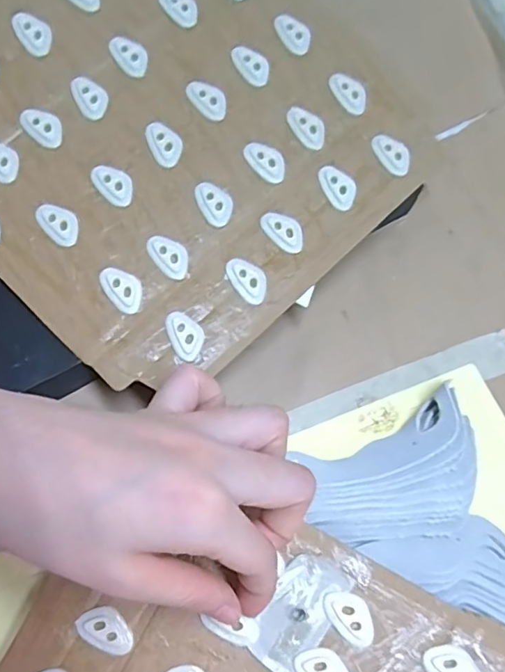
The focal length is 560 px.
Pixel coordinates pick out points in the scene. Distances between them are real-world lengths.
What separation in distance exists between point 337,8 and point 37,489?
0.33 m

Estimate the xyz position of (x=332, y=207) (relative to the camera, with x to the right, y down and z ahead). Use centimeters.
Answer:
(3.9, -6.3, 31.6)

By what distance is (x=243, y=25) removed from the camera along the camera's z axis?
0.34 metres

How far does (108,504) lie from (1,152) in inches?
8.16

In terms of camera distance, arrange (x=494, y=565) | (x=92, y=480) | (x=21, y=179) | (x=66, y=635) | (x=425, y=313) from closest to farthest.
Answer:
1. (x=92, y=480)
2. (x=66, y=635)
3. (x=494, y=565)
4. (x=21, y=179)
5. (x=425, y=313)

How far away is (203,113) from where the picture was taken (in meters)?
0.32

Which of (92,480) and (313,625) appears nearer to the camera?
(92,480)

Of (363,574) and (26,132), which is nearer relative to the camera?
(363,574)

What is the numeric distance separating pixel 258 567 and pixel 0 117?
0.843ft

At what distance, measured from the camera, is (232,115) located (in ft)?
1.06

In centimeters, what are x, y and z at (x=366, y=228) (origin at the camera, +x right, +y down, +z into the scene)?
(5.7, -5.2, 31.6)

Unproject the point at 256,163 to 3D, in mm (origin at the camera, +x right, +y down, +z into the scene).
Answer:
(0, -86, 315)

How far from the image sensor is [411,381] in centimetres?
31.1

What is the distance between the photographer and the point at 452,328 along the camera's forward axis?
32.5 cm

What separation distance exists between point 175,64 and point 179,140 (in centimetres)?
4.6

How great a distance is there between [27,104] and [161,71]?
2.89 inches

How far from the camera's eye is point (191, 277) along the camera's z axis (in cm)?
29.0

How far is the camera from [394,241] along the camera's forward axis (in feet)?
1.12

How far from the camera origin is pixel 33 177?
293 mm

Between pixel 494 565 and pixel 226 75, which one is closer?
pixel 494 565

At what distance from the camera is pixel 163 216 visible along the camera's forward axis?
0.974 ft

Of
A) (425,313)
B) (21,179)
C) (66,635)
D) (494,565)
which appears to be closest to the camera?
(66,635)

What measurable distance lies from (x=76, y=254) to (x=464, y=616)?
0.25 meters
